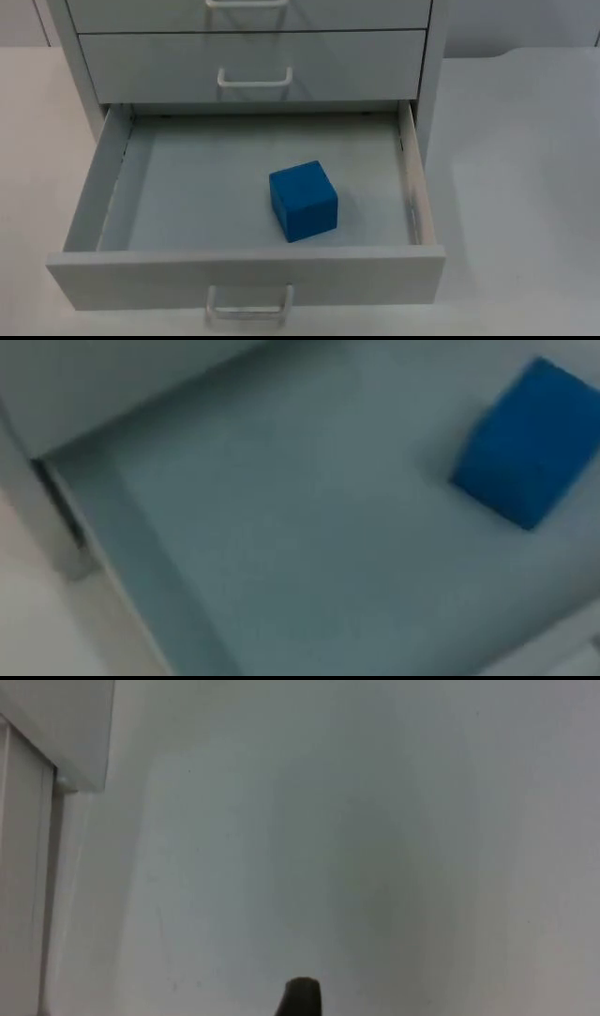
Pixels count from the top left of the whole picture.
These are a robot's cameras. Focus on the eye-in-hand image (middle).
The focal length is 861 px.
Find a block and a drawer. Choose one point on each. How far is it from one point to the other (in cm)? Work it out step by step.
Block: pixel (539, 440), depth: about 38.6 cm
Drawer: pixel (176, 633), depth: about 40.3 cm
Difference in the image plane: about 18.4 cm
Depth difference = 40.3 - 38.6 = 1.7 cm
Total distance = sqrt(difference in the image plane^2 + depth difference^2) = sqrt(18.4^2 + 1.7^2) = 18.5 cm
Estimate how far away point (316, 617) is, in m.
0.405
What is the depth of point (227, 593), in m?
0.409
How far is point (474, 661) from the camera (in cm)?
39.7
